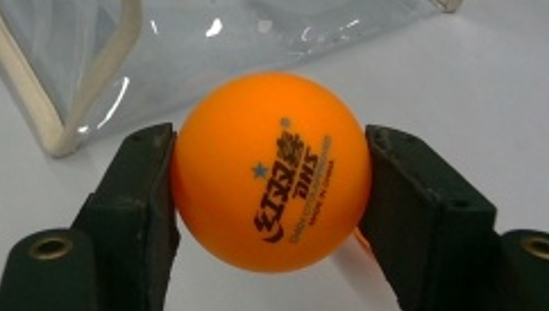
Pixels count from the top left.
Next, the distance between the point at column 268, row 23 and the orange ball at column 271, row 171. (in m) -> About 0.216 meters apart.
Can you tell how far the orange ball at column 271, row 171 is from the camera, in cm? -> 6.7 centimeters.
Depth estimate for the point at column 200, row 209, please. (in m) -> About 0.073 meters from the camera.
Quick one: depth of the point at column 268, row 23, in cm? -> Around 26.9 centimeters.
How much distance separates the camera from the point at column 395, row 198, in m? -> Maybe 0.080 meters.
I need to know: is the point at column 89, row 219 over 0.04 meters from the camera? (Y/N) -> Y
